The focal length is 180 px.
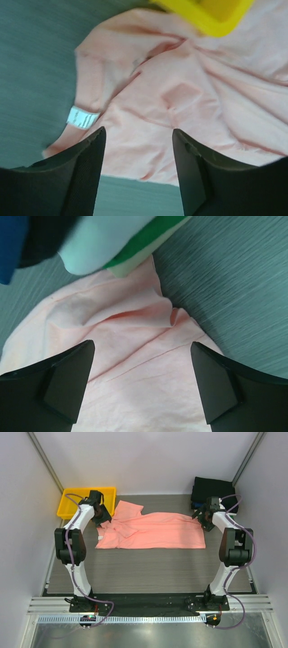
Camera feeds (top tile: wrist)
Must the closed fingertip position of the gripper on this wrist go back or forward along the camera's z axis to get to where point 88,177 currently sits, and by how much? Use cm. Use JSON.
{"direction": "back", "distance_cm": 5.1}

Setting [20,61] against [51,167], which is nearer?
[51,167]

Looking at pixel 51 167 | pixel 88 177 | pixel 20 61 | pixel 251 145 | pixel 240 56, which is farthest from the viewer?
pixel 251 145

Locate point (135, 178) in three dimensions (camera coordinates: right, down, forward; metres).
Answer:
(-0.015, 0.115, 0.292)

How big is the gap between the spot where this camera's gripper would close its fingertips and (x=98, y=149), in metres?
0.041

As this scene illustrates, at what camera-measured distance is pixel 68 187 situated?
2.87 inches

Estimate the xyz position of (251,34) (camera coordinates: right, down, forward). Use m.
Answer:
(0.133, -0.093, 0.216)

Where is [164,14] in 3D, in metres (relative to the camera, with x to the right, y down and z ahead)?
(0.021, -0.100, 0.185)

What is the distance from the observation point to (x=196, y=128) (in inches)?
10.55

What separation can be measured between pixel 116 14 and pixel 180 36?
7.4cm

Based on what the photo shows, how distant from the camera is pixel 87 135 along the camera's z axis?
23.2 centimetres

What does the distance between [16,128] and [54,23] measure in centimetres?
13.3

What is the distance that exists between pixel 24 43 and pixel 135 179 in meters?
0.242

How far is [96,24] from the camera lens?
17.8 cm

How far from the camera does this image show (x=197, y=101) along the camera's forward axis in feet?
0.806

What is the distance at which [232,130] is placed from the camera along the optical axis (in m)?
0.285

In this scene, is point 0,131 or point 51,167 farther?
point 0,131

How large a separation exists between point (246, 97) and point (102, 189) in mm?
268

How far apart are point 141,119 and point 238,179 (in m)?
0.194

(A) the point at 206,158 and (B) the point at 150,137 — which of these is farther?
(B) the point at 150,137

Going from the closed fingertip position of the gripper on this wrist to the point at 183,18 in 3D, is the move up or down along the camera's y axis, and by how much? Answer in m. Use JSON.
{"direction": "up", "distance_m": 0.088}

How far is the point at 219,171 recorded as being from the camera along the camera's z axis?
0.203ft

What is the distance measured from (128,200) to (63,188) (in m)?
0.281

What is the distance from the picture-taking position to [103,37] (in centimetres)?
18.5

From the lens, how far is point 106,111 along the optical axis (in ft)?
0.739

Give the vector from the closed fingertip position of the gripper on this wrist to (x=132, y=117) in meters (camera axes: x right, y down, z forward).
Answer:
(-0.012, -0.007, 0.088)

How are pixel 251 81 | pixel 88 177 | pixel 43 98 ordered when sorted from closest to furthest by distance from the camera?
1. pixel 88 177
2. pixel 43 98
3. pixel 251 81
